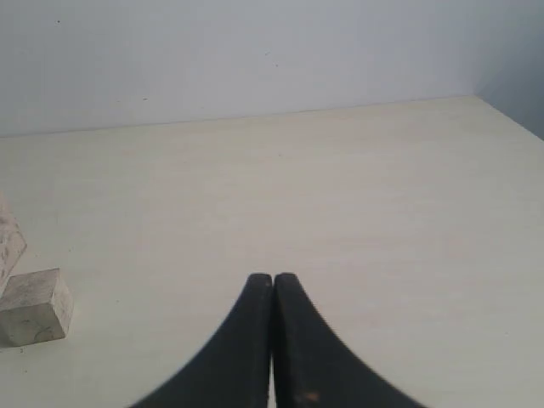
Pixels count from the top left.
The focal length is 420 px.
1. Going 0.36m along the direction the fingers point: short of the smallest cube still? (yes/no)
no
